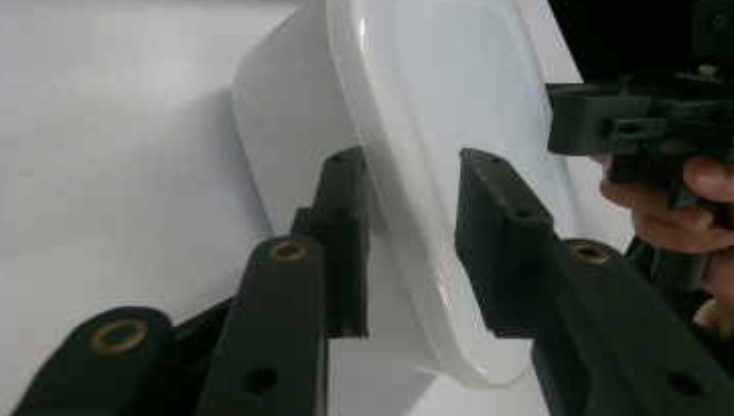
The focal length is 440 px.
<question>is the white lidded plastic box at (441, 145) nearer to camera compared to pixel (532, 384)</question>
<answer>yes</answer>
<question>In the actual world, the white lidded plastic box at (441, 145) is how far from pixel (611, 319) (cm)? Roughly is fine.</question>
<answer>As the crow flies, the white lidded plastic box at (441, 145) to pixel (611, 319) is 7 centimeters.</answer>
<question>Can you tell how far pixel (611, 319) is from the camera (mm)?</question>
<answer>The distance between the lens and pixel (611, 319) is 56 millimeters.</answer>
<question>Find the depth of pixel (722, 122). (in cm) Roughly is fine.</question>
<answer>Looking through the camera, pixel (722, 122) is about 16 centimeters away.</answer>
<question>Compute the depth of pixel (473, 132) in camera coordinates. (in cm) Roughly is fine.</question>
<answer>Pixel (473, 132) sits 14 centimeters from the camera.</answer>
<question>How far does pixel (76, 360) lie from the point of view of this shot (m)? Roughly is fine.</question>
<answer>The distance from the camera to pixel (76, 360) is 0.05 meters.</answer>
